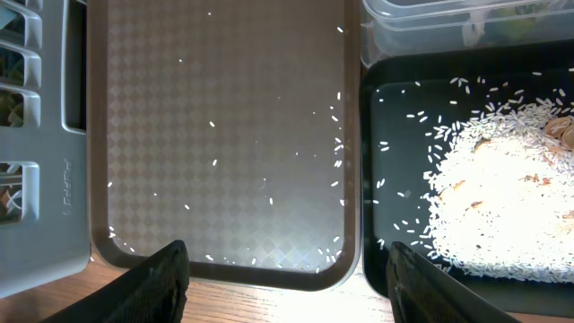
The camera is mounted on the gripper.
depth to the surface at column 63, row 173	31.5 centimetres
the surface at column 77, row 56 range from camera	32.4 centimetres
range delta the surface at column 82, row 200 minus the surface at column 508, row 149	10.2 centimetres
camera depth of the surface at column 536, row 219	22.8 centimetres
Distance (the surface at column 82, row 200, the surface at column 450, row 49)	40.4 centimetres
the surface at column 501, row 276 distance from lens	23.5 centimetres
